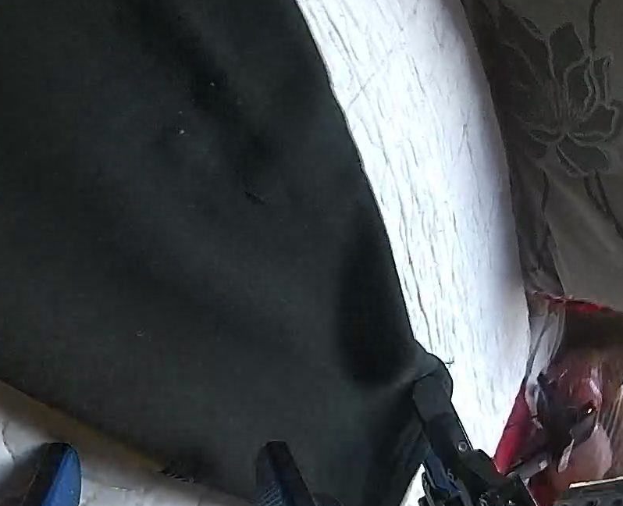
Distance to the point at (507, 288) exceeds distance to the point at (58, 77) by how much in cm?
Answer: 38.5 cm
For the point at (304, 176) and the point at (505, 379), whose distance to the camera is larger?
Answer: The point at (505, 379)
Can you tell if the point at (287, 238) is closer to the camera than the point at (69, 472)? Write 1 for yes and 0 for no.
Answer: 0
